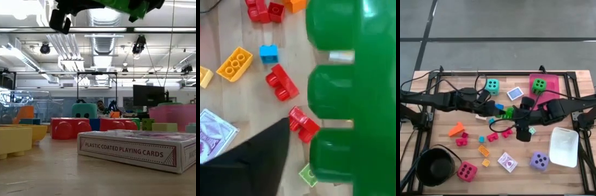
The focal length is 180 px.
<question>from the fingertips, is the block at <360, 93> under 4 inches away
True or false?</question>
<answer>True</answer>
